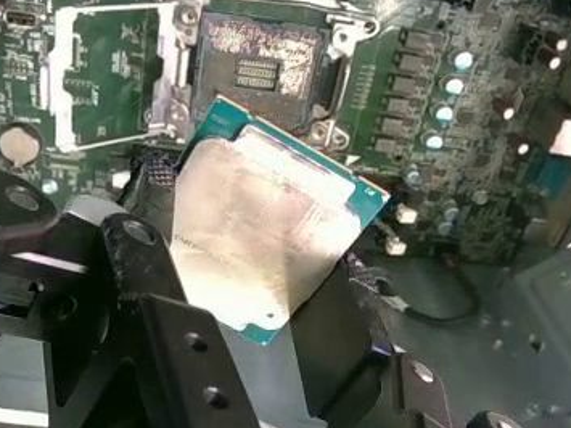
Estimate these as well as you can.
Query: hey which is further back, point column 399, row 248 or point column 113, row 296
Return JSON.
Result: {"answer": "point column 399, row 248"}
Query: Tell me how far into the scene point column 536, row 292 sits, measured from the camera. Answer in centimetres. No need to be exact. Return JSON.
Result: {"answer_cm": 31}
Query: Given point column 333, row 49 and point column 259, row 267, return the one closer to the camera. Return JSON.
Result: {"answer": "point column 259, row 267"}
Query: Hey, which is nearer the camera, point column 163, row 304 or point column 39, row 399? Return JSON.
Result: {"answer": "point column 163, row 304"}
